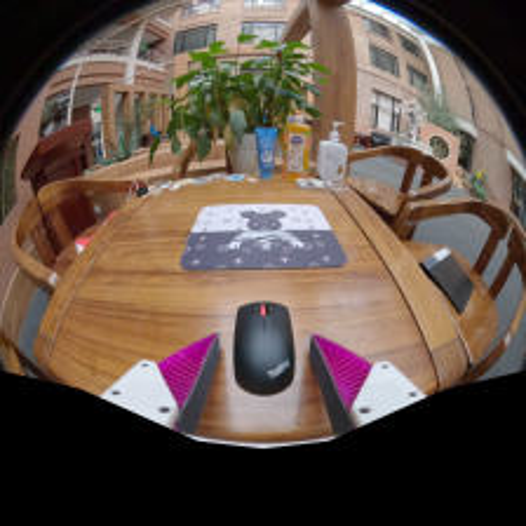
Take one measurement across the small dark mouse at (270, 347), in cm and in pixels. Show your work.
True size ~ 5.0 cm
Edges: (235, 347), (292, 347)
Size in the image = 292 - 235 = 57 px
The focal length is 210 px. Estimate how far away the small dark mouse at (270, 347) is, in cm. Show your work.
Distance = focal length * true size / size in the image = 210 * 5.0 / 57 = 18.4 cm
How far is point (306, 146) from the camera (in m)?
0.52
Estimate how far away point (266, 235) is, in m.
0.35
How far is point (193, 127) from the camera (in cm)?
89.8
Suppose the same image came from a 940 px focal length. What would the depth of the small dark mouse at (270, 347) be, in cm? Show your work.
Distance = focal length * true size / size in the image = 940 * 5.0 / 57 = 82.5 cm
